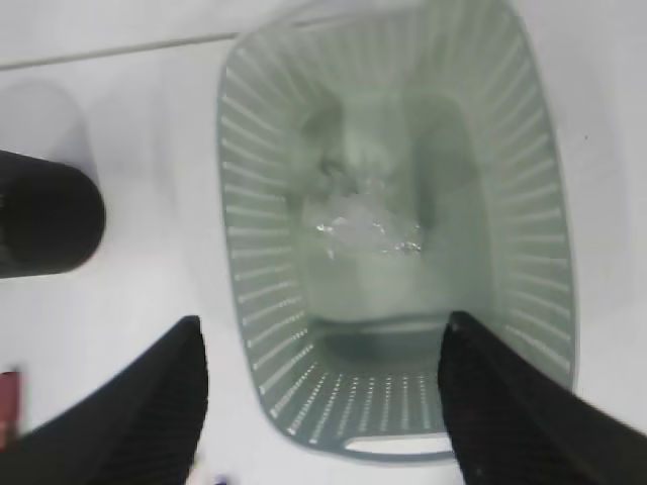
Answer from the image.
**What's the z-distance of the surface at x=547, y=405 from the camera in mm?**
~78 mm

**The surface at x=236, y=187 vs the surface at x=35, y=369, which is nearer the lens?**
The surface at x=236, y=187

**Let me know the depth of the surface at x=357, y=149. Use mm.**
~321 mm

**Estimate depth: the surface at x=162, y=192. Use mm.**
~347 mm

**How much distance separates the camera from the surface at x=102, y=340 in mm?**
~354 mm

